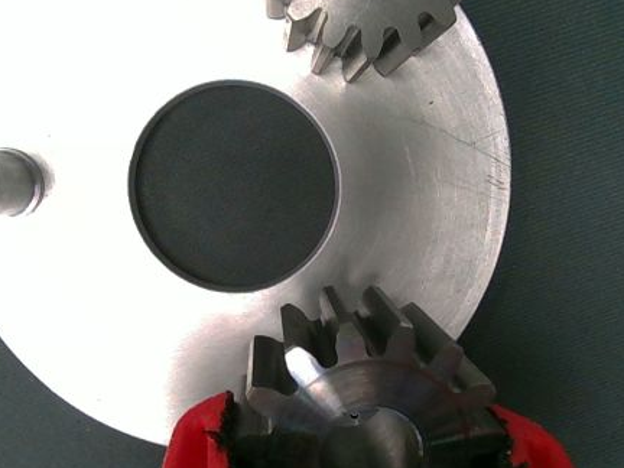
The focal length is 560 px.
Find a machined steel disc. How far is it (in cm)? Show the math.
Position in the image: (91, 321)
Edge pixels: (46, 187), (507, 187)
Span in the image = 507 - 46 = 461 px
Physical span ≈ 10.9 cm
Distance from the camera = focal length * physical span / span in the image = 560 * 10.9 / 461 = 13.2 cm
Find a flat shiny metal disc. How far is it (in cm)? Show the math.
Position in the image: (48, 306)
Edge pixels: (49, 187), (507, 187)
Span in the image = 507 - 49 = 458 px
Physical span ≈ 10.8 cm
Distance from the camera = focal length * physical span / span in the image = 560 * 10.8 / 458 = 13.2 cm
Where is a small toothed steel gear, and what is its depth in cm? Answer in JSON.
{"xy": [366, 436], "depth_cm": 8.6}
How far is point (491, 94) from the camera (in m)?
0.13
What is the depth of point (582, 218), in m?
0.15
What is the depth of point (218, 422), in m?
0.09
